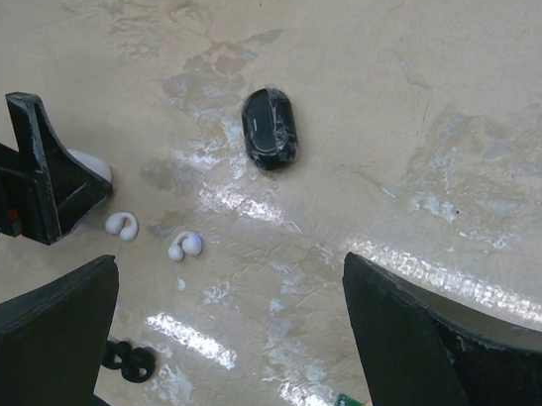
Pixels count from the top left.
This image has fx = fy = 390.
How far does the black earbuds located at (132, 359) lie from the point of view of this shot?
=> 29.4 cm from the camera.
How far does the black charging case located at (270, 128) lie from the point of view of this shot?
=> 28.5 cm from the camera.
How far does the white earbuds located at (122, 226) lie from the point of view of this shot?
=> 33.1 cm from the camera.
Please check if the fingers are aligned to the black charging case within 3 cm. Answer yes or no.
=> No
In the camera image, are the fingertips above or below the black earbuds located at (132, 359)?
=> The fingertips appear above the black earbuds located at (132, 359) in the camera image.
